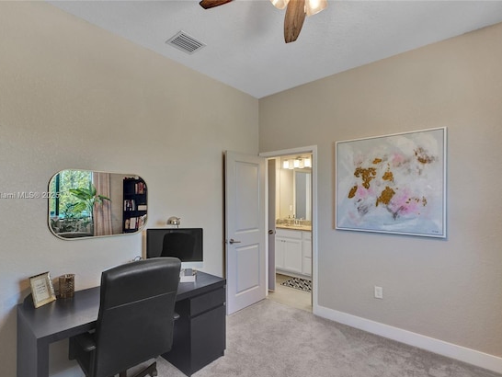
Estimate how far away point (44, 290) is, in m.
1.770
